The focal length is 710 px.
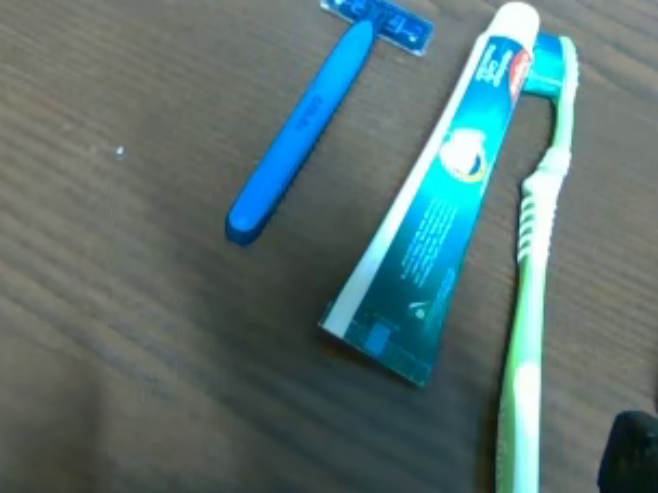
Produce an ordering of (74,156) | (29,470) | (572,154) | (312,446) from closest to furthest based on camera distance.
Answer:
(29,470), (312,446), (74,156), (572,154)

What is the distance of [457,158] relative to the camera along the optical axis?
0.222 meters

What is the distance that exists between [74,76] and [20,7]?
36 mm

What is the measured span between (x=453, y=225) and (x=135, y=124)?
10.4 centimetres

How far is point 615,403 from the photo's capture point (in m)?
0.218

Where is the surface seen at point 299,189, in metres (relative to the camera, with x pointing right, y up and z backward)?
(-0.010, 0.018, -0.224)

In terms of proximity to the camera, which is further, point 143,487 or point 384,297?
point 384,297

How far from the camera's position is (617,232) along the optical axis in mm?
247

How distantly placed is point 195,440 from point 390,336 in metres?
0.060

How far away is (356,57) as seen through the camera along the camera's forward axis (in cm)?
24.7

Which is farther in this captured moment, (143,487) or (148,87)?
(148,87)

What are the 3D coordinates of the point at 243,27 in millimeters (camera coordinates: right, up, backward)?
(-31, 80, -249)

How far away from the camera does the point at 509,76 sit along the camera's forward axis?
0.786ft

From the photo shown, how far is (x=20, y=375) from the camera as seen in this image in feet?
0.579

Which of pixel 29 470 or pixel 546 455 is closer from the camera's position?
pixel 29 470

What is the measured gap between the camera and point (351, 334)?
0.653ft

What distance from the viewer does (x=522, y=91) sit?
0.870ft

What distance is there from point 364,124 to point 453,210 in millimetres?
48

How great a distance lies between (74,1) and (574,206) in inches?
7.40

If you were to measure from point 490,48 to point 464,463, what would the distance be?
13.7cm

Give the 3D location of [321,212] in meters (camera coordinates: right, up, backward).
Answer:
(-0.003, 0.011, -0.222)

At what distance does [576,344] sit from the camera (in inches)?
8.78

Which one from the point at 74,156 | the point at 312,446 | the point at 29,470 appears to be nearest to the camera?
the point at 29,470
